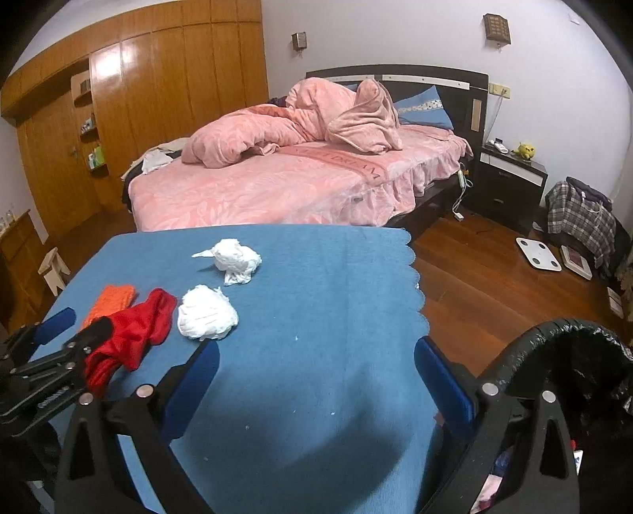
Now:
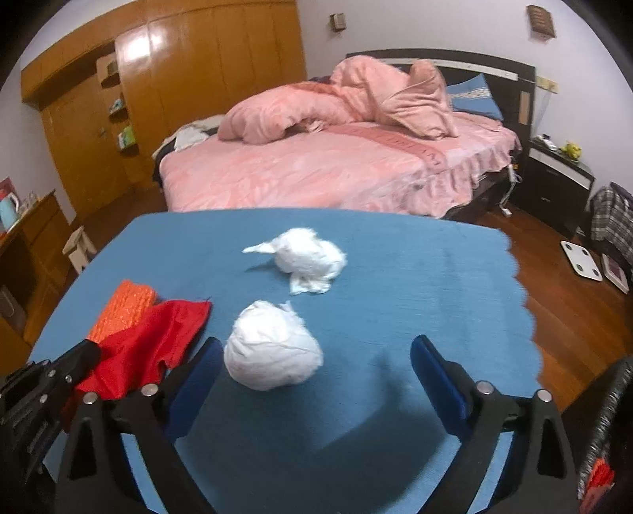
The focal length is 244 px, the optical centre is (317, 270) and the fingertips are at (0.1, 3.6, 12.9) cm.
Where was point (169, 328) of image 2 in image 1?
[153, 312]
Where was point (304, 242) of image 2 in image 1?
[230, 247]
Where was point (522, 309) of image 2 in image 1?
[412, 288]
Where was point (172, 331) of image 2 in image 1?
[155, 315]
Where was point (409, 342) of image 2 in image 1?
[302, 310]
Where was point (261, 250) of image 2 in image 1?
[204, 255]
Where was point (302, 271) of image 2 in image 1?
[230, 267]
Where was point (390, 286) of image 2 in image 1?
[295, 275]
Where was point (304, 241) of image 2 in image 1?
[230, 246]
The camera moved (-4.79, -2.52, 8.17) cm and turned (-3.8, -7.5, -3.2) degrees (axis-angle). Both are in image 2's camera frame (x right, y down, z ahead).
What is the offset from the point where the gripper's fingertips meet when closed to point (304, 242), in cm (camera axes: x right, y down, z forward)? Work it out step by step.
Same point in image 1: (230, 247)
Lens distortion: too large to triangulate
Depth by eye ≈ 16.7 cm
Right of the camera = (x - centre x) · depth / focal length = (304 - 317) · 16.7 / 244 = -0.9 cm
Down from the camera = (y - centre y) · depth / focal length = (242 - 270) · 16.7 / 244 = -1.9 cm
Offset = (right, down, depth) - fingertips = (-0.9, -1.9, 16.7) - (0.1, 3.6, 12.9) = (-1.0, -5.5, 3.8) cm
If I closed now, would that point be between the fingertips? no
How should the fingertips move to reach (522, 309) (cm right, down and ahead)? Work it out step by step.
Same point in image 1: (412, 288)
Lens distortion: too large to triangulate
Depth by eye ≈ 15.5 cm
Right of the camera ≈ 18.0 cm
Down from the camera ≈ 3.4 cm
Offset = (right, down, depth) - fingertips = (18.0, 3.4, 15.5) - (0.1, 3.6, 12.9) = (17.9, -0.2, 2.6) cm
If I closed now, would that point be between the fingertips? no
